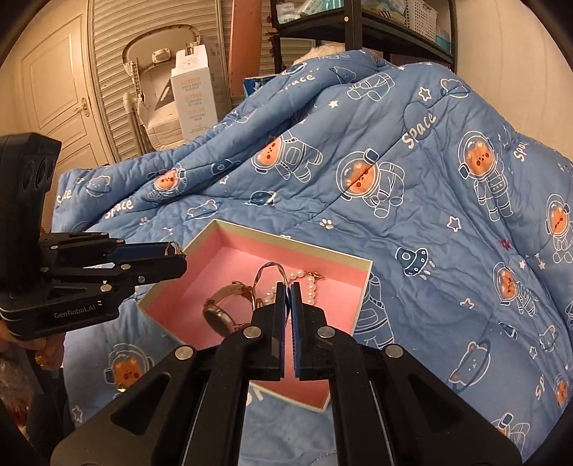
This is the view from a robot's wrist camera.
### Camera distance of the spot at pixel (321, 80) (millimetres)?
Around 332 millimetres

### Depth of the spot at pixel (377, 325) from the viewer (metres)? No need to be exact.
Around 0.20 metres

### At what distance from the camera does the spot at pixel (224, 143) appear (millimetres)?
Around 347 millimetres

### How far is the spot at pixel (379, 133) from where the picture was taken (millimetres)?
Around 267 millimetres

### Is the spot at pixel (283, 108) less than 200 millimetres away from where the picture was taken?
No

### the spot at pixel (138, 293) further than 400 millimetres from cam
No

